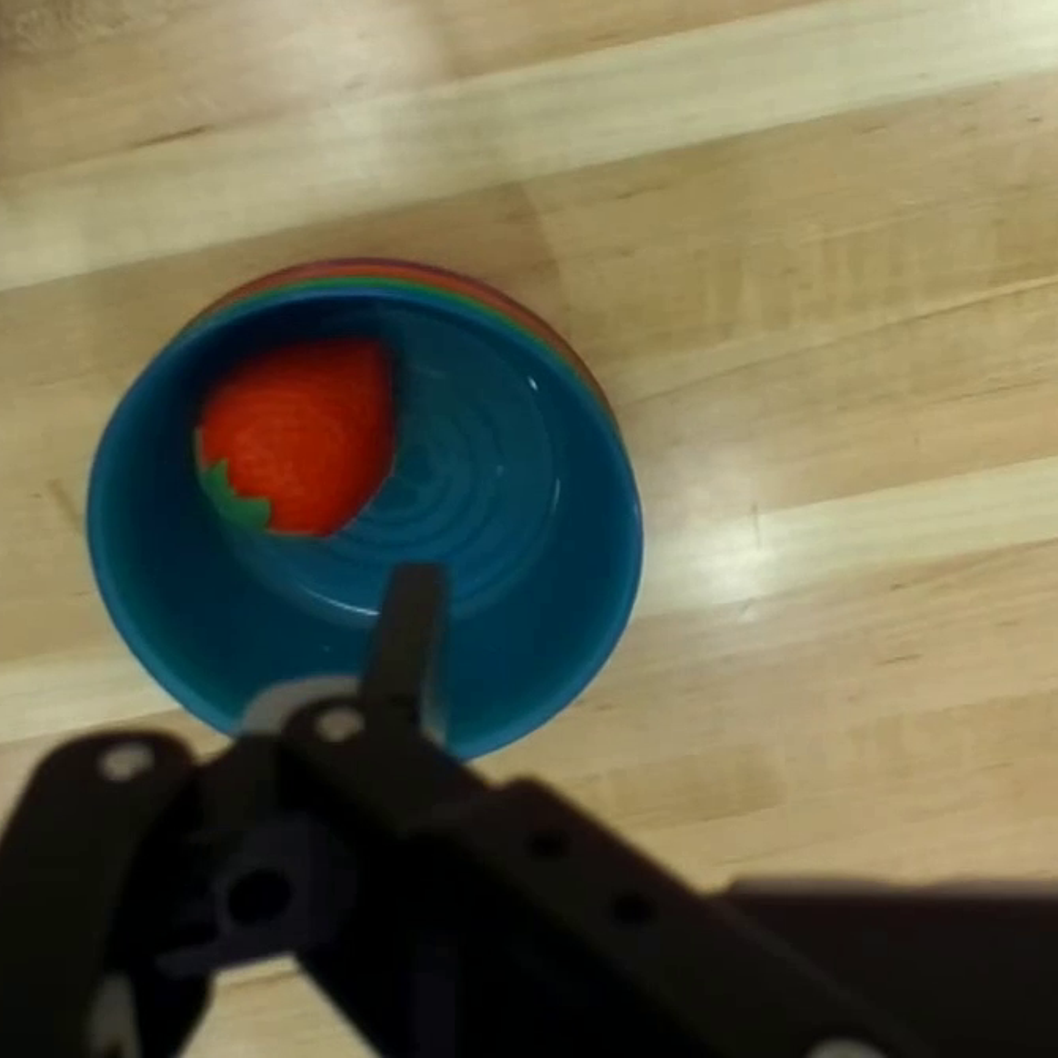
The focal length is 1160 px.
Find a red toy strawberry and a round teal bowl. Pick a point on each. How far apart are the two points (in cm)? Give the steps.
Red toy strawberry: pixel (296, 436), depth ≈ 25.7 cm
Round teal bowl: pixel (239, 605), depth ≈ 30.2 cm
Gap across the image ≈ 4.9 cm
Depth gap = 30.2 - 25.7 = 4.5 cm
Straight-line distance = √(gap across the image² + depth gap²) = √(4.9² + 4.5²) = 6.7 cm
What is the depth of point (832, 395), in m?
0.317
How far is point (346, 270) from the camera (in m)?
0.260
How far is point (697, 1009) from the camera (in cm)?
7.1
